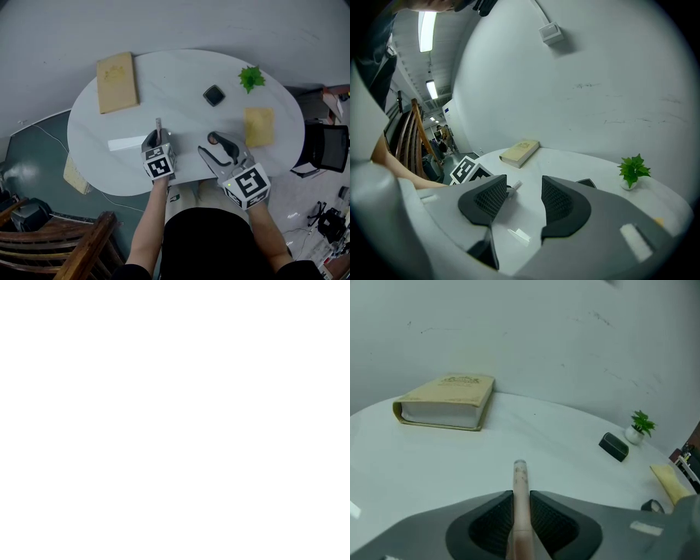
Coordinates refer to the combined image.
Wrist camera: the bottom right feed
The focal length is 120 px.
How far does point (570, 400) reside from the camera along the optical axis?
1.312ft

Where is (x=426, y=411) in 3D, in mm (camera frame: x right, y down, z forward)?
(-157, -19, 152)

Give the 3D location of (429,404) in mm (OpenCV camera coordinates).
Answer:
(-146, -29, 148)

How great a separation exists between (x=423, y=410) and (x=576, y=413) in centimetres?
40.1

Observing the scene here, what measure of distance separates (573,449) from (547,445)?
0.169ft

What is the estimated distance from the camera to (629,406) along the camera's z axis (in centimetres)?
41.9

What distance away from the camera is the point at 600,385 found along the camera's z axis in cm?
37.5

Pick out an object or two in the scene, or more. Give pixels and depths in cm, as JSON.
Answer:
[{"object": "slender pinkish makeup tube", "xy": [520, 475], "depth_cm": 12.0}]

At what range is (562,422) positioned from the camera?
0.28m

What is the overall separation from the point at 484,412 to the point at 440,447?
121 millimetres

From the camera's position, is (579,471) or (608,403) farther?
(608,403)

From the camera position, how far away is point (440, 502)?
0.08 m

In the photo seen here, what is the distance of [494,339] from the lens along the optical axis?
0.29m

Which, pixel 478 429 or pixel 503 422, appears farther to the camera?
pixel 503 422

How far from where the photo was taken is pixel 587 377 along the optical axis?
361mm

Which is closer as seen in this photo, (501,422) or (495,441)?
(495,441)

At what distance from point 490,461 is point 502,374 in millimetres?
286

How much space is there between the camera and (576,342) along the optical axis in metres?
0.31
